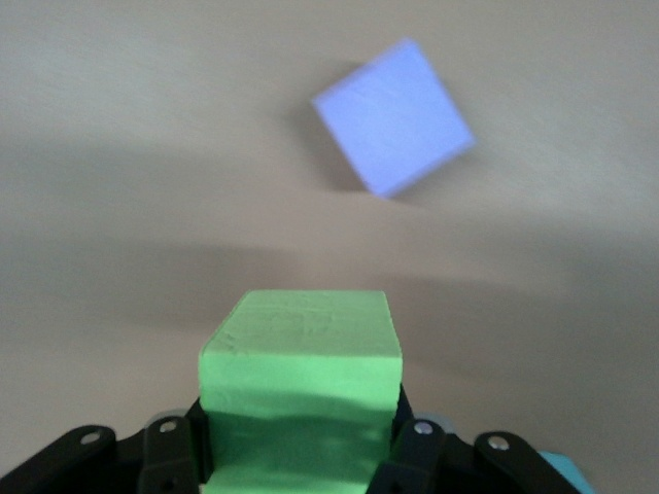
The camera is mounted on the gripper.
Input: Suppose you tipped the photo onto its side so its top edge faced right. Which of the purple block at pixel (392, 117) or the green block at pixel (301, 367) would sit nearer the left edge?
Output: the green block
Input: In OpenGL-style texture coordinates with v = 0 at the bottom of the image, which has the smaller v, the green block at pixel (301, 367) or the purple block at pixel (392, 117)?
Output: the green block
